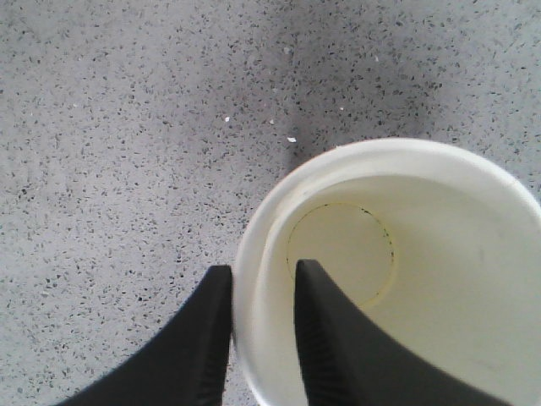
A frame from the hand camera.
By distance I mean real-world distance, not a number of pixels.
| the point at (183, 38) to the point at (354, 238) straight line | 15 centimetres |
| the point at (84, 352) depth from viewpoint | 24 centimetres |
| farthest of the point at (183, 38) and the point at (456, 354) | the point at (183, 38) |
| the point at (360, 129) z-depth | 24 centimetres |
